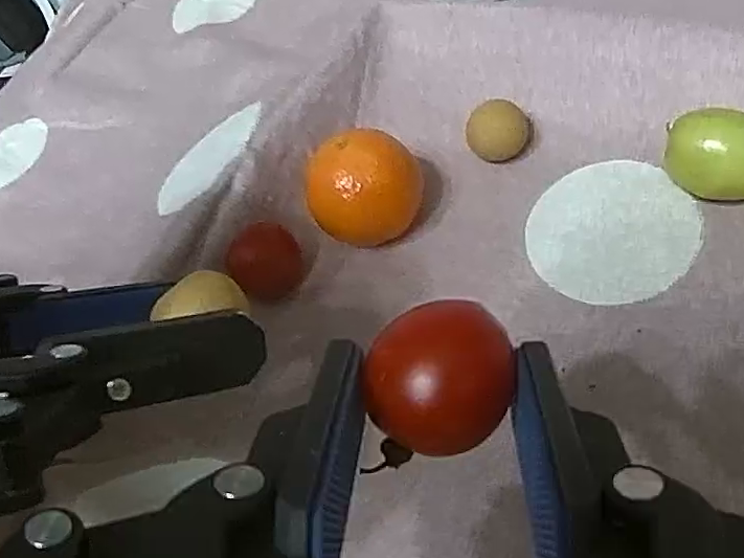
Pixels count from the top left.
If a sensor reports each object's distance from the lens in meters, which reading would be lower, the large red tomato seen at <443, 367> or the green fruit seen at <722, 155>?
Answer: the large red tomato
Compared with the small orange seen at <362, 174>, does the large red tomato seen at <443, 367> have more room between it and the photo's top edge?
Answer: yes
Of the small orange seen at <362, 174> and the large red tomato seen at <443, 367>, is the small orange seen at <362, 174> the one that isn't nearer the camera?
Answer: yes
In pixel coordinates where y counts downward from the top row, which of the green fruit seen at <722, 155> or the large red tomato seen at <443, 367> has the larger y value?
Answer: the large red tomato
For the longest reach from an image edge to the green fruit seen at <722, 155>, should the arm enter from the left or right edge?
Answer: left
If the small orange seen at <362, 174> is nudged a bit to the left in the camera view, does the horizontal gap between it and the green fruit seen at <722, 155> shrink?
Answer: no
